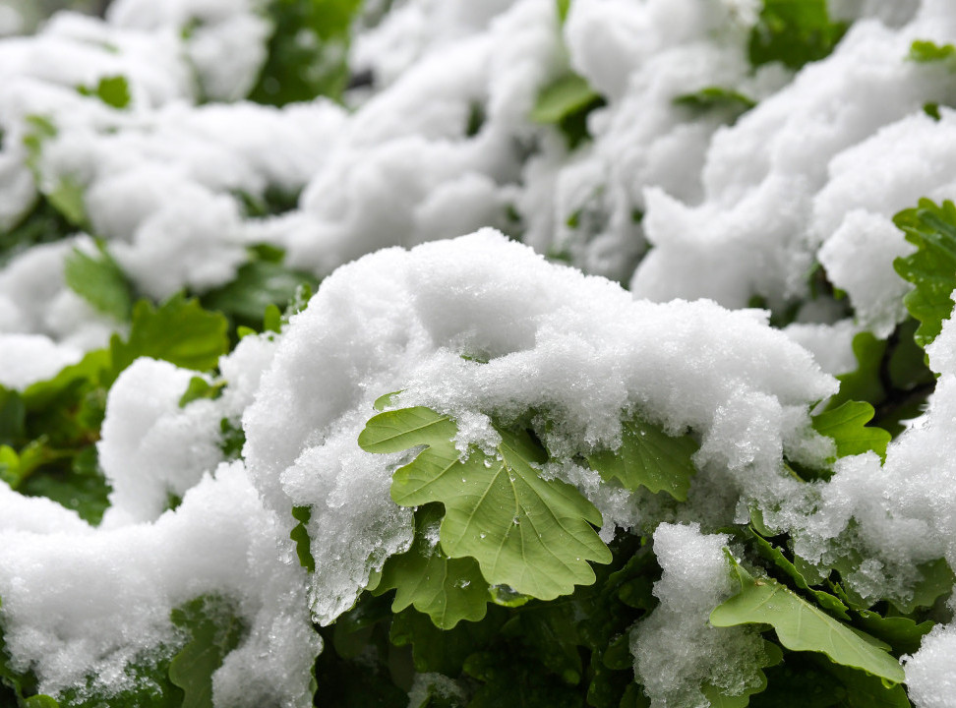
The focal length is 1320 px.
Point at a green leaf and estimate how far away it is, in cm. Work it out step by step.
Position in the image: (493, 503)
Opposite edges: (371, 419), (593, 574)
Size in the image = √((593 − 371)² + (574 − 419)²) = 271 px
Actual size ≈ 8.5 cm
Depth = focal length × actual size / size in the image = 1320 × 8.5 / 271 = 41.4 cm
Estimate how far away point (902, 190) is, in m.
0.546
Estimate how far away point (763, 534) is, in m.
0.437
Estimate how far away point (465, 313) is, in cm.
46.0
